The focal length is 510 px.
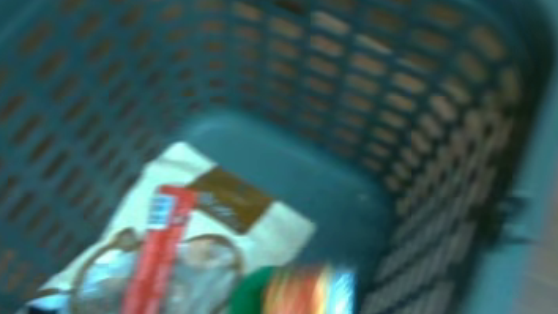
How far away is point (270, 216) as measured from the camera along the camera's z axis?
463 millimetres

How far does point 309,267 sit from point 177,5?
0.24 metres

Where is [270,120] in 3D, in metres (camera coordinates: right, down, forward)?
(-0.008, -0.035, 0.507)

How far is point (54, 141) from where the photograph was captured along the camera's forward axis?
0.36 metres

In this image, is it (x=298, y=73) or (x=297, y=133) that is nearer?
(x=298, y=73)

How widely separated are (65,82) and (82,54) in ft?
0.07

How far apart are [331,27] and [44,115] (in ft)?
0.67

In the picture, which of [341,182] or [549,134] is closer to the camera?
[549,134]

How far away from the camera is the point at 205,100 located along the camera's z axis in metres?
0.50

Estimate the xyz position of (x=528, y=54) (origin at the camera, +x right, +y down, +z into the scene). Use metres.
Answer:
(0.142, -0.058, 0.283)

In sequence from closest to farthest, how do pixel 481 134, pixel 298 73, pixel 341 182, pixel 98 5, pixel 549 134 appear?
pixel 549 134
pixel 481 134
pixel 98 5
pixel 298 73
pixel 341 182

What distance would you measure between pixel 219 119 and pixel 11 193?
22.2 centimetres

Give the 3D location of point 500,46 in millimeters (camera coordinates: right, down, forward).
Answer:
(133, -66, 302)

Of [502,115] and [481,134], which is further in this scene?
[481,134]

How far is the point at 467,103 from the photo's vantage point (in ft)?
1.13

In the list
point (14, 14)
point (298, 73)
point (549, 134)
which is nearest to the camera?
point (549, 134)

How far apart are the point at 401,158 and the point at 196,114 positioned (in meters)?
0.20

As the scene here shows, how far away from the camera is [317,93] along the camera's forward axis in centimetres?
44.3

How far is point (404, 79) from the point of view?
378 mm

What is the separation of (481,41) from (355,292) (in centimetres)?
23.5

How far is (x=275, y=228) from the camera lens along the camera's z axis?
455mm

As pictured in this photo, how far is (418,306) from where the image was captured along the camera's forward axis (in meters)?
0.27

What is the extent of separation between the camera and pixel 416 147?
0.41m
